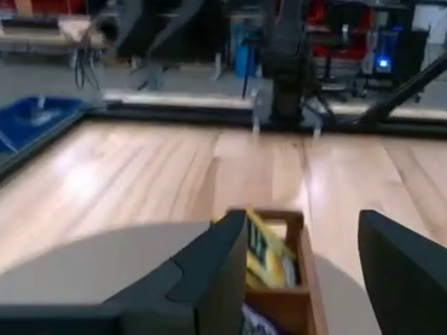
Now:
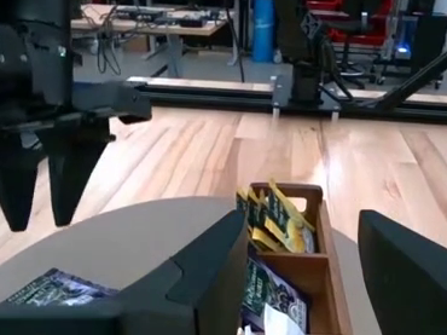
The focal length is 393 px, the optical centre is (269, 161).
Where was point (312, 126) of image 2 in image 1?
[293, 142]
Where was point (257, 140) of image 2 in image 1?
[237, 159]
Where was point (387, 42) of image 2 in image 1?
[368, 57]
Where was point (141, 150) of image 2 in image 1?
[114, 171]
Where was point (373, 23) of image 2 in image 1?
[354, 38]
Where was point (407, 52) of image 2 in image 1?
[388, 66]
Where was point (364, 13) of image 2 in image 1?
[344, 28]
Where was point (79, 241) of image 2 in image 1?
[42, 272]
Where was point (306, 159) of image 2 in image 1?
[287, 179]
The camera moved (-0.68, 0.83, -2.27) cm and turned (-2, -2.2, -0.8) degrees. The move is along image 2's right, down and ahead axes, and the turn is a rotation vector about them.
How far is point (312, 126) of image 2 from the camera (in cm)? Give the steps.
Match in image 1: (293, 142)
Lens distortion: small
With the camera's turn undone = (293, 142) rotated by (2, 2.2, 0.8) degrees = (309, 129)
Shift in x = 309 - 312 = -3 px, too small to triangulate
Depth by eye ≈ 67.4 cm
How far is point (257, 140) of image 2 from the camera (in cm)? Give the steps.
Match in image 1: (237, 159)
Lens distortion: small
With the camera's turn undone = (237, 159) rotated by (2, 2.2, 0.8) degrees = (252, 145)
Shift in x = 252 - 257 = -5 px, too small to triangulate
Depth by eye ≈ 60.9 cm
